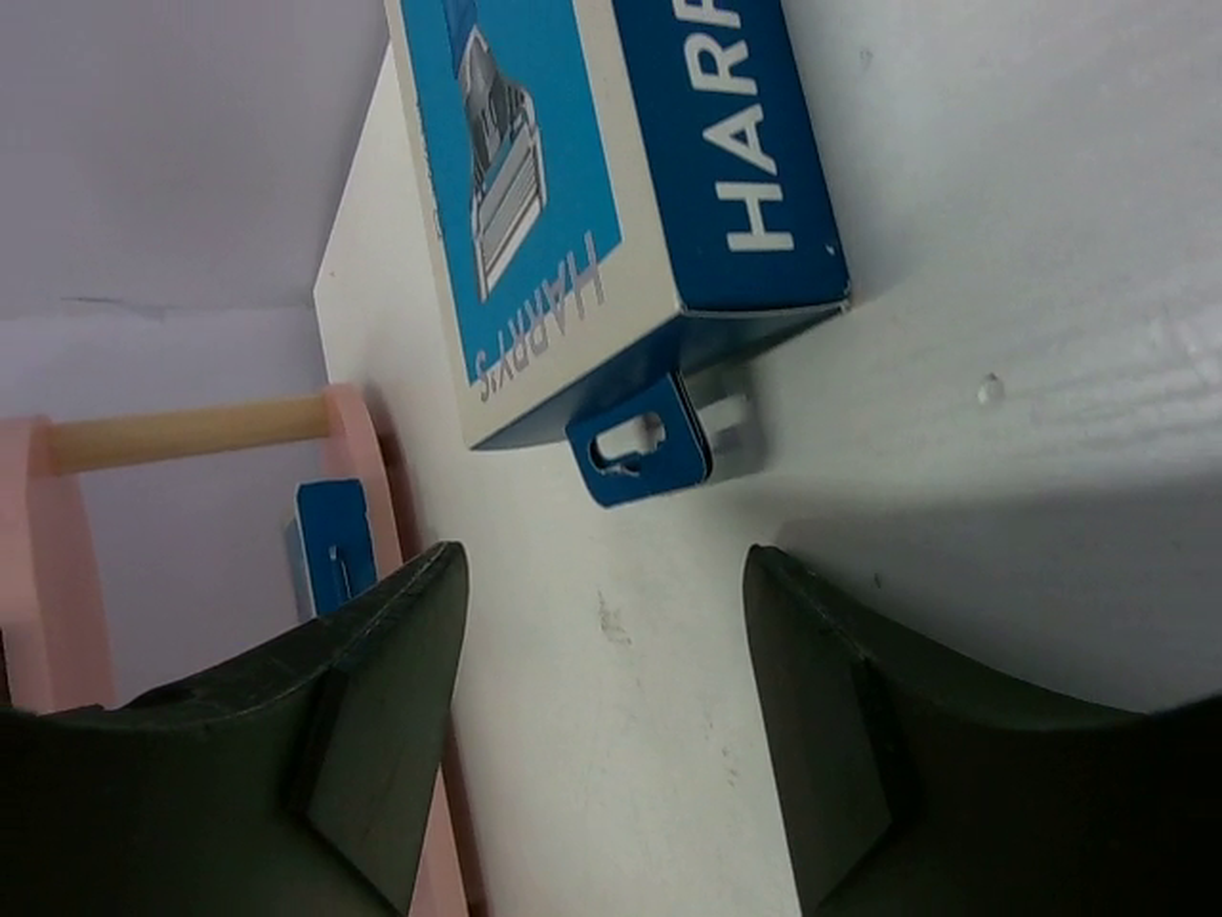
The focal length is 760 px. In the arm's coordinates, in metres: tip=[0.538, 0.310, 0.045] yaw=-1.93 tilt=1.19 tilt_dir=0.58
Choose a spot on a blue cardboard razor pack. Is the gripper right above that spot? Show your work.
Blue cardboard razor pack: at (617, 157)
Spot straight below the gripper: (721, 525)
Gap right in the image: about 0.015 m, after correcting for the viewing angle (in raw pixels, the point is left of the landing spot)
Gap up in the image: about 0.072 m
Image right, in the arm's axes = (cos(yaw), sin(yaw)) = (cos(-1.93), sin(-1.93)) = (-0.352, -0.936)
Image up, in the arm's axes = (-sin(yaw), cos(yaw)) = (0.936, -0.352)
Move = gap right * image right + gap up * image up = 0.015 * (-0.352, -0.936) + 0.072 * (0.936, -0.352) = (0.062, -0.039) m
Target = tip + move = (0.538, 0.310) + (0.062, -0.039) = (0.600, 0.271) m
Distance to move = sqrt(0.062^2 + (-0.039)^2) = 0.073 m
Lined up (within 0.02 m)? 0.073 >= 0.02, so no
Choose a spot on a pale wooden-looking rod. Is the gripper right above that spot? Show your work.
Pale wooden-looking rod: at (176, 434)
Spot straight below the gripper: (721, 525)
Gap right in the image: about -0.371 m
Gap up in the image: about -0.055 m, after correcting for the viewing angle (in raw pixels, the point is above the landing spot)
Image right, in the arm's axes = (cos(yaw), sin(yaw)) = (cos(-1.93), sin(-1.93)) = (-0.352, -0.936)
Image up, in the arm's axes = (-sin(yaw), cos(yaw)) = (0.936, -0.352)
Move = gap right * image right + gap up * image up = -0.371 * (-0.352, -0.936) + (-0.055) * (0.936, -0.352) = (0.079, 0.367) m
Target = tip + move = (0.538, 0.310) + (0.079, 0.367) = (0.617, 0.677) m
Distance to move = sqrt(0.079^2 + 0.367^2) = 0.375 m
Lined up (within 0.02 m)? 0.375 >= 0.02, so no
